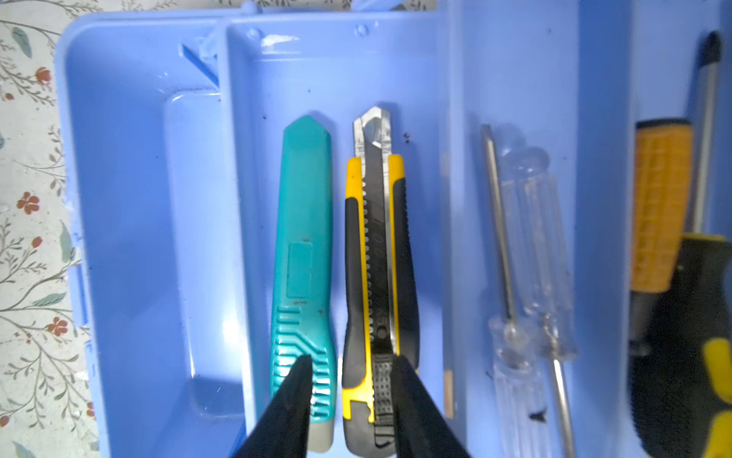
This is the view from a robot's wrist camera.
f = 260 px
Q1. What distance separates the surface at (639, 444) from the camera in cm? Leave out the unit.
A1. 10.3

Q2. How far back from the lens is the surface at (634, 100) in cm? Leave out the unit.
A2. 8.6

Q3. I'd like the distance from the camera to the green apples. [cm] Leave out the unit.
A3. not visible

